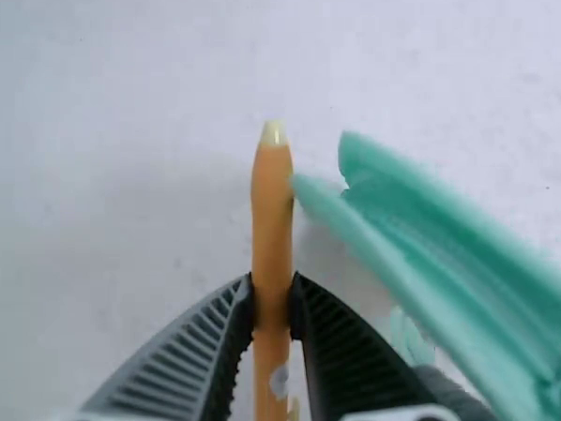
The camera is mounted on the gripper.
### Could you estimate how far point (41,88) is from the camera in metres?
0.252 meters

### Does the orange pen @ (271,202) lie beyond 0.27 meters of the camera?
no

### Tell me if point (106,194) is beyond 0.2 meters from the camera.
yes

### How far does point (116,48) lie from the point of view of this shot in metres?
0.249 meters

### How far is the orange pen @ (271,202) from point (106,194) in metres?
0.173 meters

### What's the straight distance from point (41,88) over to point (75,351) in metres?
0.163 meters

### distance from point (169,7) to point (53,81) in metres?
0.081 meters

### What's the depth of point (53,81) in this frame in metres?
0.252 meters

